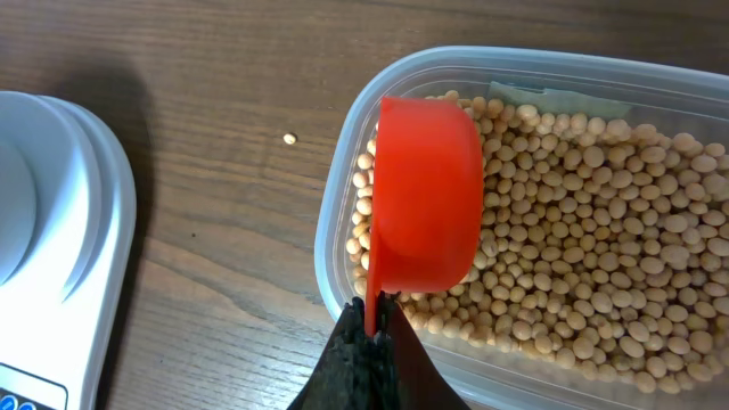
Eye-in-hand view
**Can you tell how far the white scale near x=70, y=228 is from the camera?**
About 19.8 cm.

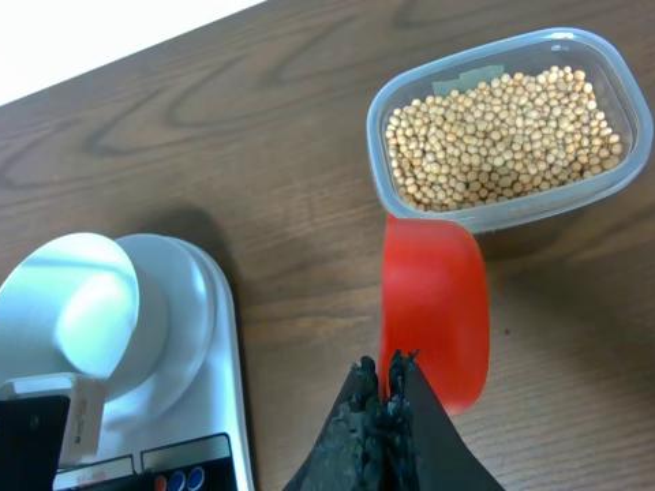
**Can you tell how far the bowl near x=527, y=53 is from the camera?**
About 28.7 cm.

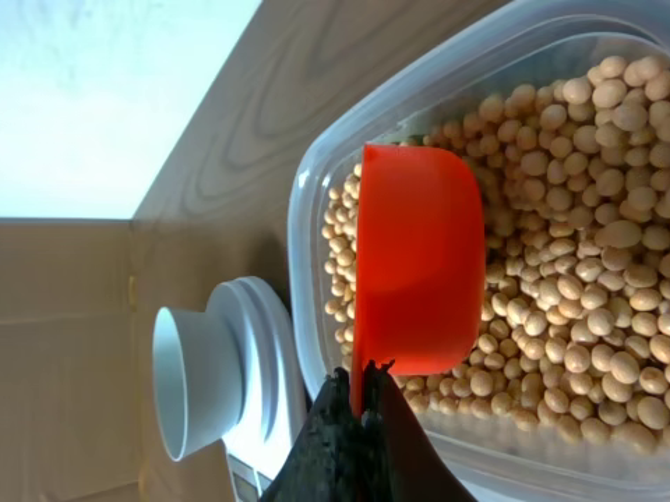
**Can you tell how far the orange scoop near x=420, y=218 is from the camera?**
About 10.9 cm.

